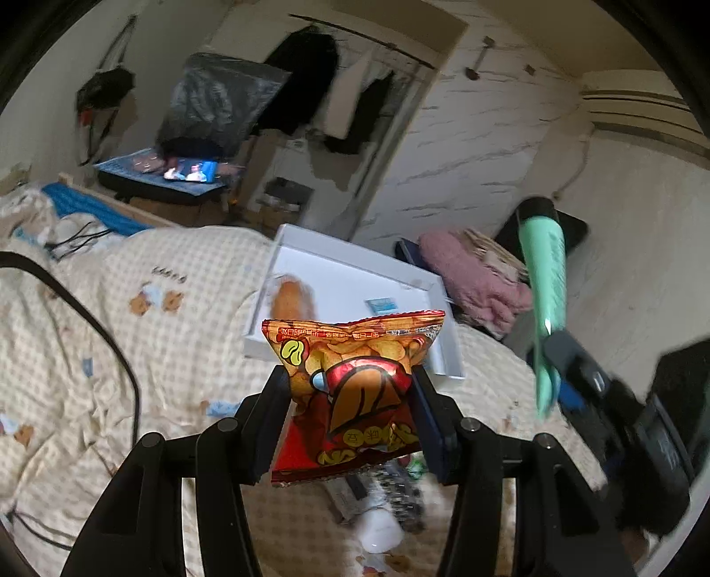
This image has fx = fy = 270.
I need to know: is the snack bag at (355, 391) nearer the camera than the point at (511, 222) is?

yes

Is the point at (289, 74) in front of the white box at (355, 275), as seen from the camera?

no

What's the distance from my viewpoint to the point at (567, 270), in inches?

29.5 in

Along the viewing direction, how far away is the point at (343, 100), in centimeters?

103.8 cm

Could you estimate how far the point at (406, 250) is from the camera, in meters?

0.981 m

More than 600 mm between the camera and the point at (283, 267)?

no

